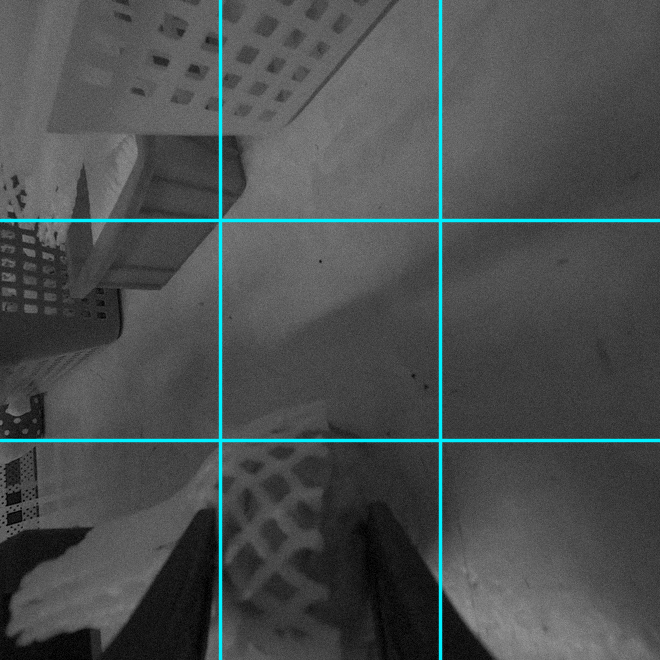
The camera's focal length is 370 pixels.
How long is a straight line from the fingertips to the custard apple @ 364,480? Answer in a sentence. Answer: The gap is 2.5 centimeters.
